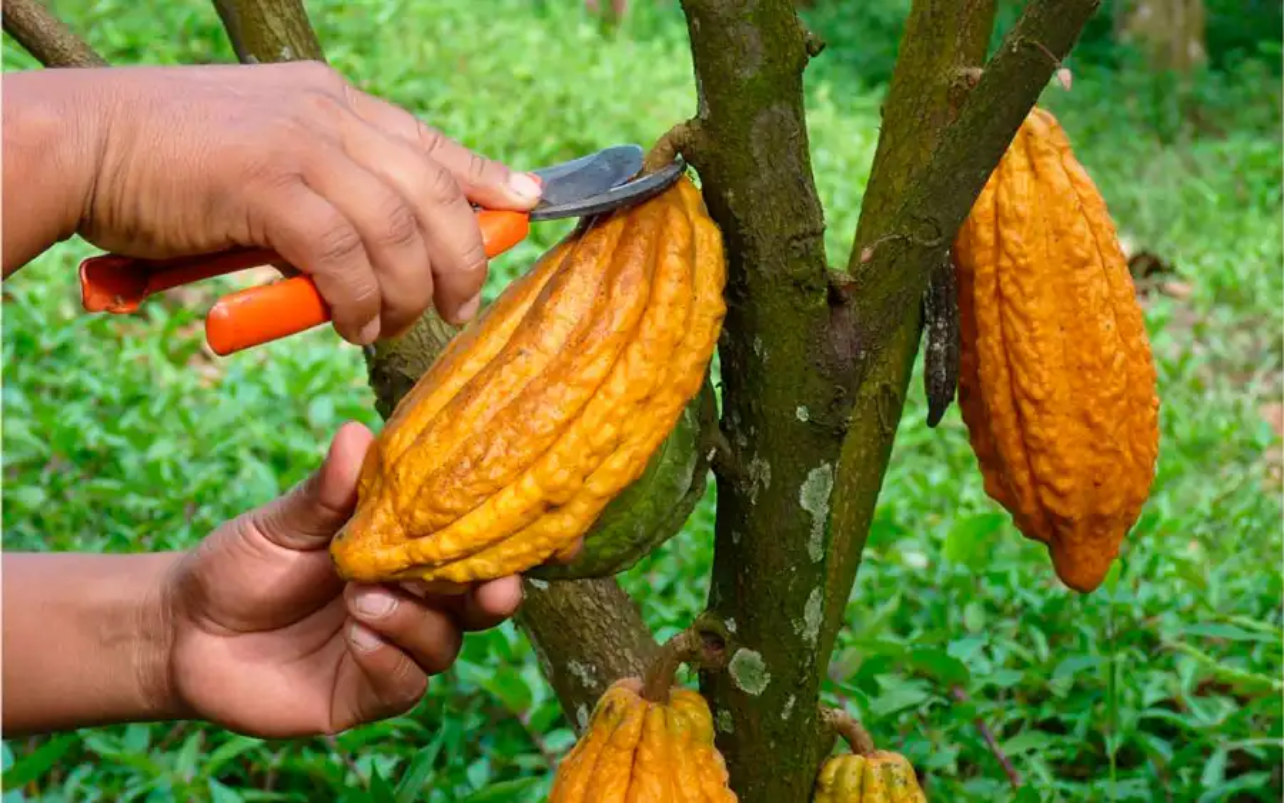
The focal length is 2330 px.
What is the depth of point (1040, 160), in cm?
89.3
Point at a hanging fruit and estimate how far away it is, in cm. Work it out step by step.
Location: (1056, 357)
Edge pixels: (1030, 113), (1086, 592)
Apparent span = √((1086 - 1030)² + (592 - 113)²) = 482 px
Physical span ≈ 18.5 cm
Depth = focal length · physical span / apparent span = 2330 · 18.5 / 482 = 89.4 cm
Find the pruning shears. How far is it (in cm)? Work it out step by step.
Location: (303, 294)
Edge pixels: (89, 311), (684, 166)
Apparent span = √((684 - 89)² + (311 - 166)²) = 612 px
Physical span ≈ 19.4 cm
Depth = focal length · physical span / apparent span = 2330 · 19.4 / 612 = 73.9 cm
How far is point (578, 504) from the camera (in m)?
0.726
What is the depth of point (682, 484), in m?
0.771
